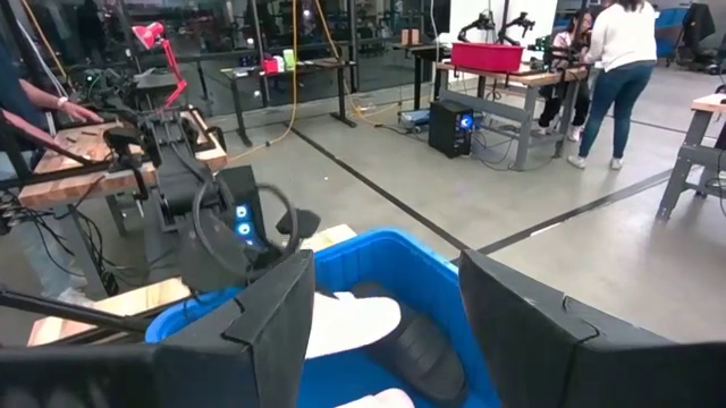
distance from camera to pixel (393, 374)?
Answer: Approximately 0.64 m.
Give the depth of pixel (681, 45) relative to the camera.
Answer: Approximately 6.27 m.
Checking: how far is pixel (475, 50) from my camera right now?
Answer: Approximately 3.41 m.
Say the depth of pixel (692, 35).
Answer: Approximately 6.10 m.
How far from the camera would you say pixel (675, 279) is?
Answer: Approximately 2.06 m.
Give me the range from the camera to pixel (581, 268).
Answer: Approximately 2.19 m.
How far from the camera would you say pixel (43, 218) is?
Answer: Approximately 1.58 m.
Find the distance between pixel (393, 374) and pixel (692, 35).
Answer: Approximately 8.31 m.
